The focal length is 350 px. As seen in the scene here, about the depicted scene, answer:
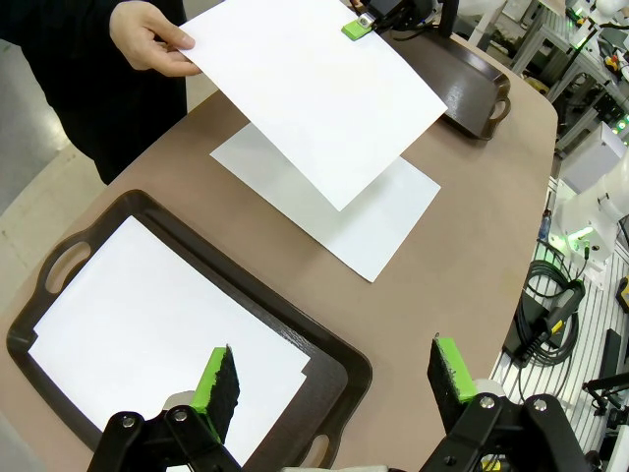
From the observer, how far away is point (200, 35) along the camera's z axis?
0.33 m

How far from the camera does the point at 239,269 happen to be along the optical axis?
429mm

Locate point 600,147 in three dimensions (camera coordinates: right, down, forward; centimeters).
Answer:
(166.0, -61.7, 156.0)

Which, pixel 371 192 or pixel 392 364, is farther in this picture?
pixel 371 192

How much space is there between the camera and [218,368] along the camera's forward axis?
118 millimetres

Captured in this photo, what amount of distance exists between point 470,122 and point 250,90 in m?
0.47

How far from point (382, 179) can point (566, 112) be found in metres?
2.31

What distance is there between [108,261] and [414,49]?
720 mm

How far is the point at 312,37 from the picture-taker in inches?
14.42

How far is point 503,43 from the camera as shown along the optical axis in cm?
228.3

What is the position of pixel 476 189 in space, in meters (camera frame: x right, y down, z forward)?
(0.273, -0.110, 0.568)

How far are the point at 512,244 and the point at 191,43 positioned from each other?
560mm

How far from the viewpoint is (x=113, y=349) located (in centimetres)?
36.7

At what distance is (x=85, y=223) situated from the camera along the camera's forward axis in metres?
0.41

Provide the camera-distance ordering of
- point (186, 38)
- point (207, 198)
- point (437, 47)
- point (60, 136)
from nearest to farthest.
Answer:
1. point (186, 38)
2. point (207, 198)
3. point (437, 47)
4. point (60, 136)

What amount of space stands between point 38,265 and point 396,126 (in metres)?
0.49

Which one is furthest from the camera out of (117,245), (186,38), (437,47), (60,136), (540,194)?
(60,136)

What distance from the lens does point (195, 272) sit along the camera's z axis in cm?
42.2

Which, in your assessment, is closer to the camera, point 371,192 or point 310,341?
point 310,341

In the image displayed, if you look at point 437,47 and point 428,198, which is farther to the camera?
point 437,47

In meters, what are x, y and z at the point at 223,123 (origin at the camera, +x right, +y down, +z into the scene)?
(-0.149, -0.202, 0.516)

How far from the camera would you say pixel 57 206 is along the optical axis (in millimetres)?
1222

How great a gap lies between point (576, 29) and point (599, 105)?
621 mm
